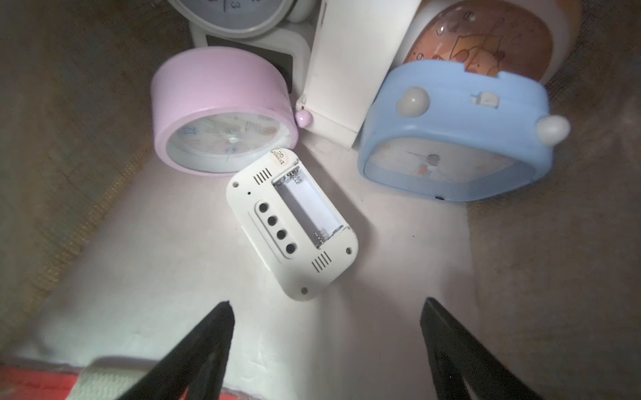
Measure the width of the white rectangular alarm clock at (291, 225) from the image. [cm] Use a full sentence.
The breadth of the white rectangular alarm clock at (291, 225) is about 5.5 cm.
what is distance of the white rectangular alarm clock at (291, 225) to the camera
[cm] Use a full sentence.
The white rectangular alarm clock at (291, 225) has a depth from the camera of 14.1 cm.
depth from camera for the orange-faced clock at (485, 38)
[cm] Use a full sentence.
The orange-faced clock at (485, 38) has a depth from the camera of 11.7 cm.
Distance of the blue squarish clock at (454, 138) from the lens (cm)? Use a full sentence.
The blue squarish clock at (454, 138) sits 10.1 cm from the camera.
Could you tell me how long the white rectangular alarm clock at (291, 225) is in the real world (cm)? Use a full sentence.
Taking its longest dimension, the white rectangular alarm clock at (291, 225) measures about 8.8 cm.
